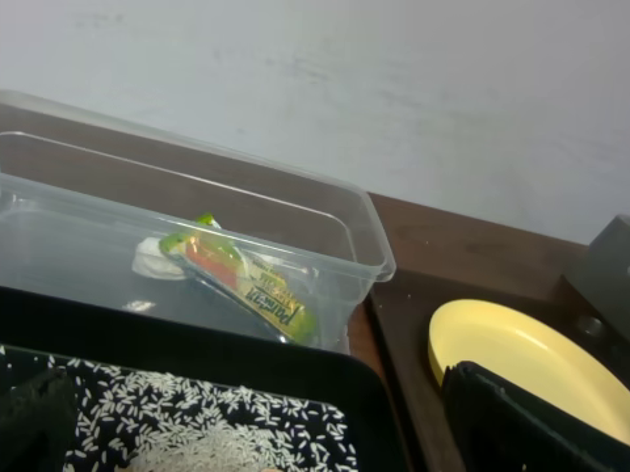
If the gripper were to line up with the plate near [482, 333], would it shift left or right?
Should be right.
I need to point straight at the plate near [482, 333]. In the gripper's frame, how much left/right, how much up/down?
Shift 21.6 centimetres to the right and 18.9 centimetres down.
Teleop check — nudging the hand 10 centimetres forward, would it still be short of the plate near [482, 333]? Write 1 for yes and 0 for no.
1
